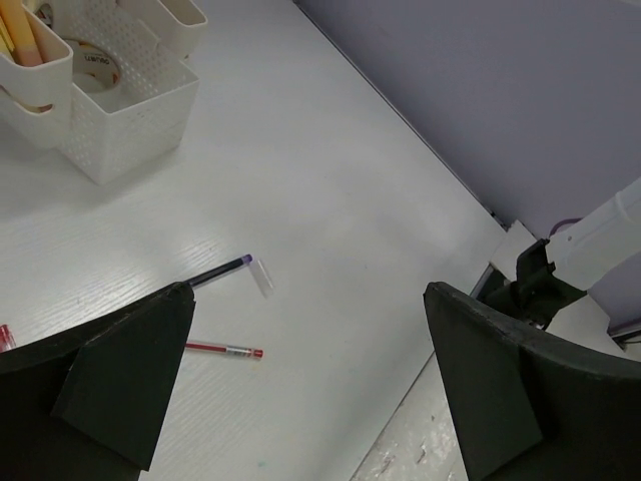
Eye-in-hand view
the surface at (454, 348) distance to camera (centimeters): 12.0
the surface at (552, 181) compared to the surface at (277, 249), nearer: surface at (277, 249)
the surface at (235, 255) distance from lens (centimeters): 43.6
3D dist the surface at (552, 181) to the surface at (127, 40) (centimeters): 72.8
